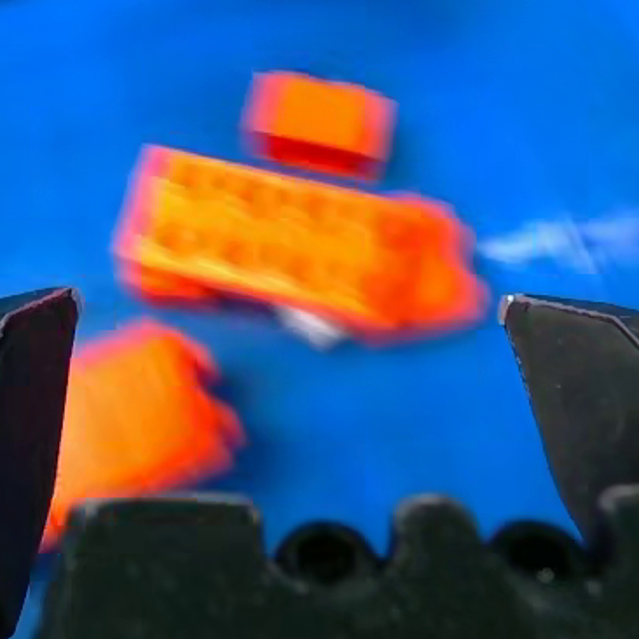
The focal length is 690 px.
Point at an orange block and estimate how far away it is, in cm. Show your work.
Position in the image: (309, 123)
Opposite edges: (244, 110), (390, 138)
Size in pixels = sqrt((390 - 244)^2 + (138 - 110)^2) = 149 px
True size ≈ 4.2 cm
Depth = focal length * true size / size in pixels = 690 * 4.2 / 149 = 19.4 cm
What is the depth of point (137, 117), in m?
0.196
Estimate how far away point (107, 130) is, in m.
0.195
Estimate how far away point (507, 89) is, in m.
0.191
